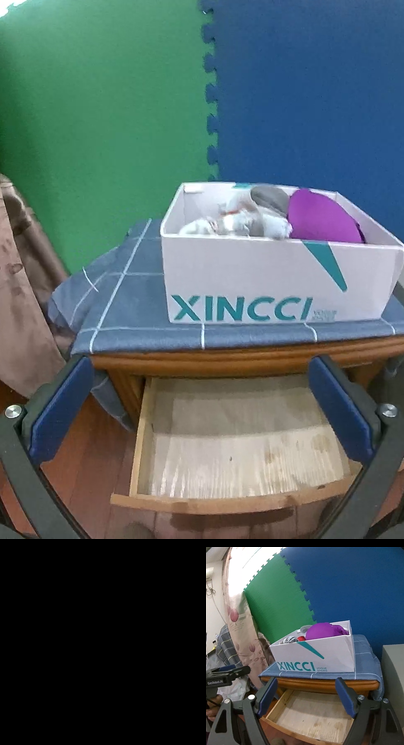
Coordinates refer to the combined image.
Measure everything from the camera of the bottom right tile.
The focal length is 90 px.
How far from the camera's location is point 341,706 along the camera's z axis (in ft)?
1.086

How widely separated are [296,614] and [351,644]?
52.4cm

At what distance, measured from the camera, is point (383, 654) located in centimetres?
35.6

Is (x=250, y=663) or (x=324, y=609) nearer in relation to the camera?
(x=324, y=609)

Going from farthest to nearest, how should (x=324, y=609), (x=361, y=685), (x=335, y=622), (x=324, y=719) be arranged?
(x=324, y=609) → (x=335, y=622) → (x=324, y=719) → (x=361, y=685)

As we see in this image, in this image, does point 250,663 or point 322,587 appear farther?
point 250,663

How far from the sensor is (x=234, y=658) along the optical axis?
0.832m

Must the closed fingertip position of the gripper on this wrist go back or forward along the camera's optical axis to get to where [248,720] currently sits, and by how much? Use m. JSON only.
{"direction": "back", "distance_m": 0.082}

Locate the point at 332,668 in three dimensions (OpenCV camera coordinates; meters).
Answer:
(0.078, 0.063, 0.251)

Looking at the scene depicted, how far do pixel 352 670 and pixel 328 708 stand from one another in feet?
0.808

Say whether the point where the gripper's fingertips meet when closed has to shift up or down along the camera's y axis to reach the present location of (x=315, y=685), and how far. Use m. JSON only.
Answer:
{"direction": "down", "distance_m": 0.065}

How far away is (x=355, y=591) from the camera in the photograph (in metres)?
0.401

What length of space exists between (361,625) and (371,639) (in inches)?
4.31

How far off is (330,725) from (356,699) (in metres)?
0.328

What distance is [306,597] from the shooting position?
21.82 inches

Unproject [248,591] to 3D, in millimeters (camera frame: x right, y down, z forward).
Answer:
(-588, -582, 726)

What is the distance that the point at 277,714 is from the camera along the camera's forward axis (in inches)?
14.30

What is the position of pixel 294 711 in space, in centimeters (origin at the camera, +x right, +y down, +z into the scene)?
(-5.4, 31.9, 37.7)

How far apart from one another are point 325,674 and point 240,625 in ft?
2.725

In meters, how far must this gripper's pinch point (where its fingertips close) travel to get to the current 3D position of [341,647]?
0.132

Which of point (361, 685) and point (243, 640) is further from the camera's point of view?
point (243, 640)

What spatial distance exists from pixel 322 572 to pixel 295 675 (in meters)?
0.564

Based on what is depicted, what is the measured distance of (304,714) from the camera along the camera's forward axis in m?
0.350

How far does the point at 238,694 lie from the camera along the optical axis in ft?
2.717

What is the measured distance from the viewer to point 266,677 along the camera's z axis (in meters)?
0.346

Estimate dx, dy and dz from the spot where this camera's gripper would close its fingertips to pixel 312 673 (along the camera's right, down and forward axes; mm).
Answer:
(20, 37, 146)

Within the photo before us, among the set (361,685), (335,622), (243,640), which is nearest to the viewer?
(361,685)
